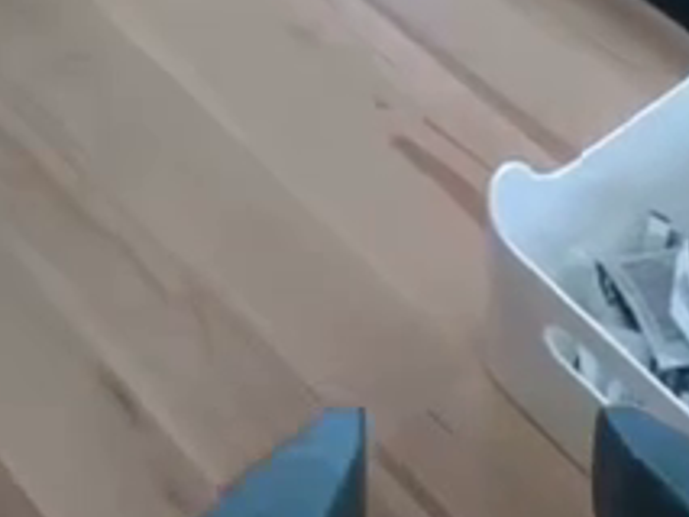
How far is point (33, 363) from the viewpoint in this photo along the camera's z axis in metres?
0.34

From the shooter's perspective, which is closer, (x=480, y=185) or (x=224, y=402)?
(x=224, y=402)

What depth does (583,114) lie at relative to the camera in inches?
16.16

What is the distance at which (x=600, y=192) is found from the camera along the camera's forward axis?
341 mm

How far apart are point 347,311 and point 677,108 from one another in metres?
0.13

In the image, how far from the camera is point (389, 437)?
333 millimetres

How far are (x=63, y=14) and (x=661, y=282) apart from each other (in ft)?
0.85

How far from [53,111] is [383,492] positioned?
19.5 cm

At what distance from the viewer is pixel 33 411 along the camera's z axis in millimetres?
335

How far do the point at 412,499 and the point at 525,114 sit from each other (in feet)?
0.54

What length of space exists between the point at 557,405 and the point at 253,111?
0.17 m

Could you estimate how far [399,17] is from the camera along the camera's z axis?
0.44m

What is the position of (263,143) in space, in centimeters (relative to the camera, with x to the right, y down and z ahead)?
(-3.0, -4.3, 39.8)

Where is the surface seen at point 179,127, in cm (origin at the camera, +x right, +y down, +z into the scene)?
(-6.2, -5.0, 40.1)

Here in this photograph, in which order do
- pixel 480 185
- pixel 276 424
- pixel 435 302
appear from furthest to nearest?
pixel 480 185
pixel 435 302
pixel 276 424

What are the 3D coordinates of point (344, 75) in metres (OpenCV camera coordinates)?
(0.001, -0.073, 0.419)

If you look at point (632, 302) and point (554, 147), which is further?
point (554, 147)

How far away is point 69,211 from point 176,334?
65 mm

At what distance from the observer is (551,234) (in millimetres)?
335

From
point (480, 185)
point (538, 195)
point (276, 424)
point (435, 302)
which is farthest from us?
point (480, 185)

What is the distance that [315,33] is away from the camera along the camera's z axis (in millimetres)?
431

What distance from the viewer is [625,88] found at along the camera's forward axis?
419 millimetres

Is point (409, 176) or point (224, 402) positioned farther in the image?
point (409, 176)
